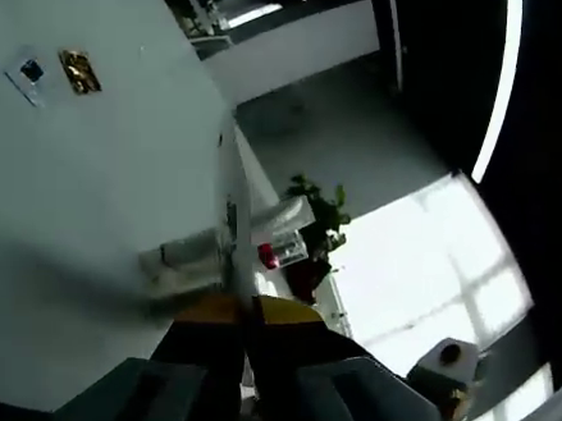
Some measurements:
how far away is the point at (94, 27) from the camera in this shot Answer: 27 centimeters
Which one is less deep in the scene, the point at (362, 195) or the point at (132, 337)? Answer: the point at (132, 337)
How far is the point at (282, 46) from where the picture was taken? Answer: 257 centimeters
